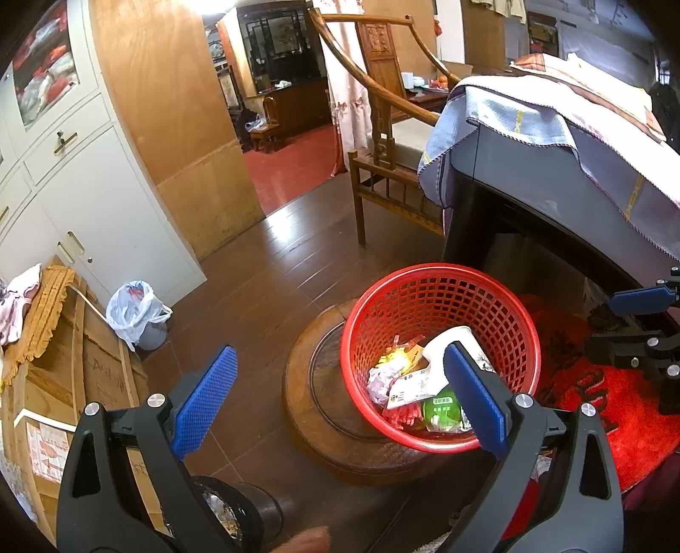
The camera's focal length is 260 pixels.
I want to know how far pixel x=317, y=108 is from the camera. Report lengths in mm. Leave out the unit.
2931
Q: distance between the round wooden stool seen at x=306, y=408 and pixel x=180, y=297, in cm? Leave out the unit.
102.1
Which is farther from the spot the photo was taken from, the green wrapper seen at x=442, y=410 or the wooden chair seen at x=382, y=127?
wooden chair
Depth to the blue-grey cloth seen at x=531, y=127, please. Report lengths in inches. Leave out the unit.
6.3
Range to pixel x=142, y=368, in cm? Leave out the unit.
81.7
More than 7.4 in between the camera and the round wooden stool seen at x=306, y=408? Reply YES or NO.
YES
